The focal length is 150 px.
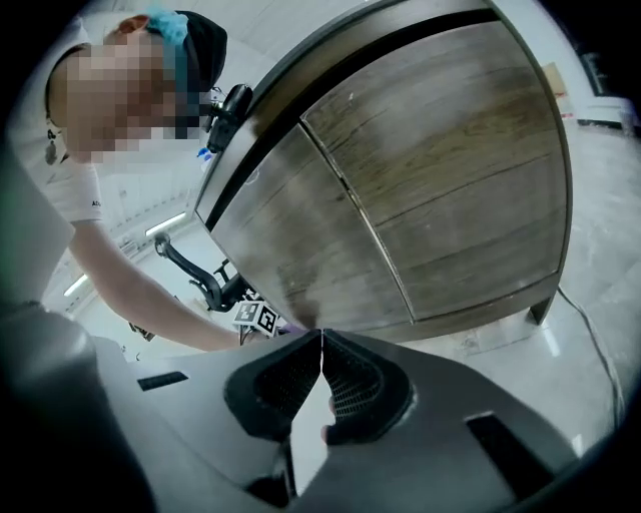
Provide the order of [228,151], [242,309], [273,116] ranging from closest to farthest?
1. [273,116]
2. [228,151]
3. [242,309]

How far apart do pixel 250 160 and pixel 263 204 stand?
83 millimetres

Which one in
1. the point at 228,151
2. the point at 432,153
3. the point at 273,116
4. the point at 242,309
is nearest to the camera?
the point at 432,153

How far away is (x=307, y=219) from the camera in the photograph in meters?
0.25

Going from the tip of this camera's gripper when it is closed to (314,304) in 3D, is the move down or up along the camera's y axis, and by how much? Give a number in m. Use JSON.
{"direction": "down", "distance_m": 0.070}

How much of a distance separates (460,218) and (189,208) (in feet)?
16.23

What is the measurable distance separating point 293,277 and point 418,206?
279 millimetres

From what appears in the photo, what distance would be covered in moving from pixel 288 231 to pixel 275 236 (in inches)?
1.39

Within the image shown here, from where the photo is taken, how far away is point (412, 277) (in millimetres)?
243

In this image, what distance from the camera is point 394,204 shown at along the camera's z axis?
0.639ft

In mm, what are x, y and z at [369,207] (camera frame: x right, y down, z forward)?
(69, -69, 210)

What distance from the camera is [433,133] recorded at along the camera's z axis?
129 millimetres

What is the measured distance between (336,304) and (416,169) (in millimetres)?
303

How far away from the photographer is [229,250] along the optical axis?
377 mm

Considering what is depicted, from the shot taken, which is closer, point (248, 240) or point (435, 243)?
point (435, 243)

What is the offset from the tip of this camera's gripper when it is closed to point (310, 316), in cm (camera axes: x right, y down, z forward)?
(-2.3, 11.8, 30.1)

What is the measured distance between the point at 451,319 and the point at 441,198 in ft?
0.86

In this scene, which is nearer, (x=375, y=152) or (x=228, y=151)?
(x=375, y=152)

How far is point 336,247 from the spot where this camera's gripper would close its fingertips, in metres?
0.17

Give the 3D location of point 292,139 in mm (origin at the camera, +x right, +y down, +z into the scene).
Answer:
(-42, -169, 189)

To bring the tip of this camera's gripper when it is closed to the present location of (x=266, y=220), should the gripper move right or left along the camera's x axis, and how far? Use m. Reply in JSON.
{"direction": "left", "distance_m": 0.100}

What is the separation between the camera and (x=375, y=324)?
342 millimetres

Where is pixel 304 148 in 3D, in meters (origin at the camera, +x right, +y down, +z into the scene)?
(-0.024, -0.153, 0.192)

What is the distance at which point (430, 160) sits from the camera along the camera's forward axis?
148mm

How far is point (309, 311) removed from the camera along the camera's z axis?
39.4 cm

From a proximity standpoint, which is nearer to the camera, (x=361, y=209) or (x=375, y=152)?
(x=375, y=152)

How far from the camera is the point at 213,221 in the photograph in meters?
0.35
